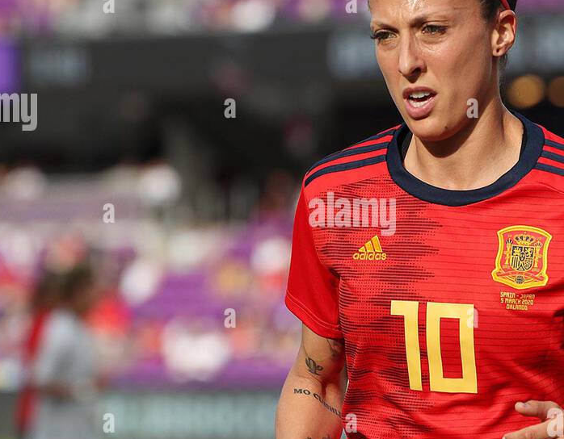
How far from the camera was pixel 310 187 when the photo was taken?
349cm

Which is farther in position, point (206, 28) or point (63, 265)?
point (206, 28)

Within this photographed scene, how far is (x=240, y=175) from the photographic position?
26.7 m

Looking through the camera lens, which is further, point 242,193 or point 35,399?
point 242,193

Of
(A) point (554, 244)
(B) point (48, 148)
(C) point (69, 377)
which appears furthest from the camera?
(B) point (48, 148)

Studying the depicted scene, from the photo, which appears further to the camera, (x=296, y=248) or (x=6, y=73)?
(x=6, y=73)

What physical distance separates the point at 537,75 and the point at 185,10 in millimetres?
6627

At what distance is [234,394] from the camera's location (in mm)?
19677

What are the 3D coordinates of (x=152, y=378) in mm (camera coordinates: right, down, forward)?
(-1867, 2301, 21302)

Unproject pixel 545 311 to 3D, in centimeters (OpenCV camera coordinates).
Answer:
(56, 20, 313)

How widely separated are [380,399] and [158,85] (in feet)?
67.2

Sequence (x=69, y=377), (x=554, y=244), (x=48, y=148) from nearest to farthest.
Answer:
(x=554, y=244)
(x=69, y=377)
(x=48, y=148)

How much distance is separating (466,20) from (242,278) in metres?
19.8

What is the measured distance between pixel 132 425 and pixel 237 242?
14.2ft

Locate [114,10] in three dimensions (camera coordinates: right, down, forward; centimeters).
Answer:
(-290, -363, 2577)

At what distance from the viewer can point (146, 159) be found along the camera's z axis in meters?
27.2

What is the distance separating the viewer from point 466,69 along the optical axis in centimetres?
322

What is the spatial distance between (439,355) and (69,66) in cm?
2082

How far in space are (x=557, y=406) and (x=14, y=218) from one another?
23141 millimetres

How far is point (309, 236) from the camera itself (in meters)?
3.49

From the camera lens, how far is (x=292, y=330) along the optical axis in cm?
2125

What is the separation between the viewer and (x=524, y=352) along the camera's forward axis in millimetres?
3128

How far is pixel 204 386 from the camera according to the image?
19808 mm
